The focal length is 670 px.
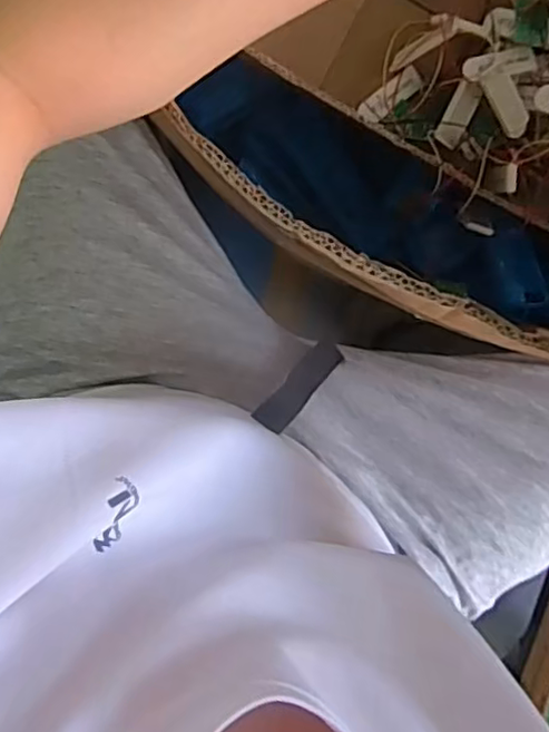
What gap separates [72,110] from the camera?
0.291 metres

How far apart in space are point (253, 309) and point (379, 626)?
298 mm

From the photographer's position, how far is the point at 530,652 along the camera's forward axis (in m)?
0.653

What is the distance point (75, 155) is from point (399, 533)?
377 millimetres

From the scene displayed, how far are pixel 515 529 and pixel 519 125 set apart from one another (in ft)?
0.995

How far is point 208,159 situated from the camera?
0.336 metres

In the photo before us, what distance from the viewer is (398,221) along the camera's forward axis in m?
0.587

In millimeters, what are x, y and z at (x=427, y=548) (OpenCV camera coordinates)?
(104, 128, 521)

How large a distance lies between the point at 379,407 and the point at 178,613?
12.80 inches

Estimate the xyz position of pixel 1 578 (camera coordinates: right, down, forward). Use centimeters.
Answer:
(-7.8, 5.9, 18.4)

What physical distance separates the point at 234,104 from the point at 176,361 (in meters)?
0.228

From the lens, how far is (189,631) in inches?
9.25

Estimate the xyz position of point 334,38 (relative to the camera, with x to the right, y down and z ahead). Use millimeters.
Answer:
(44, -259, 524)

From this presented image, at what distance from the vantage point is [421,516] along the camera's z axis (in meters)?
0.527

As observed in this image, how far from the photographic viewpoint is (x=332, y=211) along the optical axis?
594 mm

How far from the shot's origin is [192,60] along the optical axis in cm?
30.5

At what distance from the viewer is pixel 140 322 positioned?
518 millimetres

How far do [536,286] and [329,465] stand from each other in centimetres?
24.0
